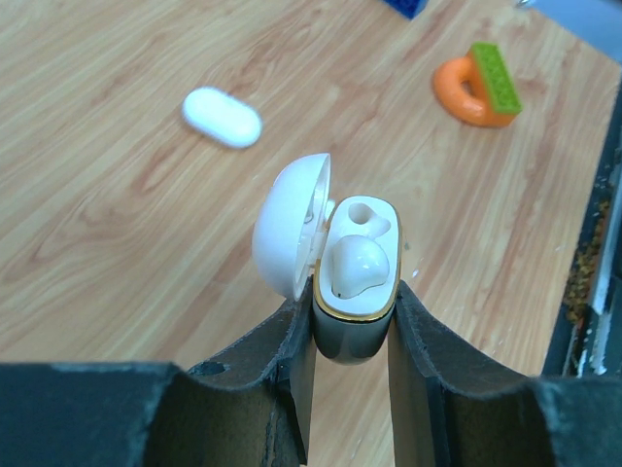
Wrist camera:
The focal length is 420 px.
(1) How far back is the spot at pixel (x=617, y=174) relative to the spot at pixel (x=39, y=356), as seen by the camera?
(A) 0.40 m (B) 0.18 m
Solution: B
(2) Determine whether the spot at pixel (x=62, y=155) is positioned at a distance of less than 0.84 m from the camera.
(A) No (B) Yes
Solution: B
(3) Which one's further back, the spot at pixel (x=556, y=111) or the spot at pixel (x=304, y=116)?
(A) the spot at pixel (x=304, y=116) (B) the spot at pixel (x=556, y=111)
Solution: B
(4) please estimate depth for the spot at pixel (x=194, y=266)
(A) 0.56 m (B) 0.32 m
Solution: B
